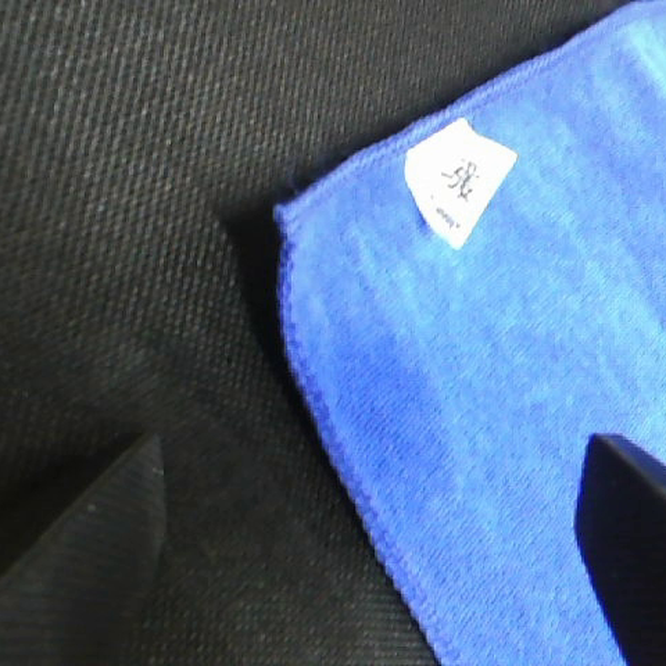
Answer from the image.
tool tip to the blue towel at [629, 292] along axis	99 millimeters.
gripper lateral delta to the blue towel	Right 82 millimeters.
